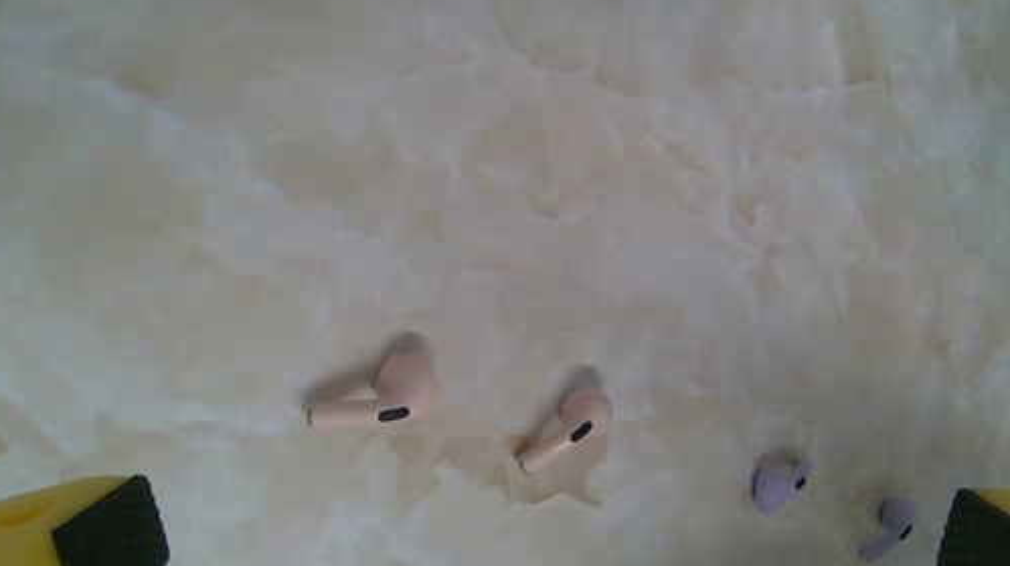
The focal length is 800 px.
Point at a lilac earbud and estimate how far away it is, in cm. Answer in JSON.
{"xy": [897, 514], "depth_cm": 34.3}
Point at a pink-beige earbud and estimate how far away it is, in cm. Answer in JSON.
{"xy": [407, 389], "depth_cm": 20.0}
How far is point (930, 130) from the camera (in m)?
0.346
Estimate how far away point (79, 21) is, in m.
0.162
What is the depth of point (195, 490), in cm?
18.2
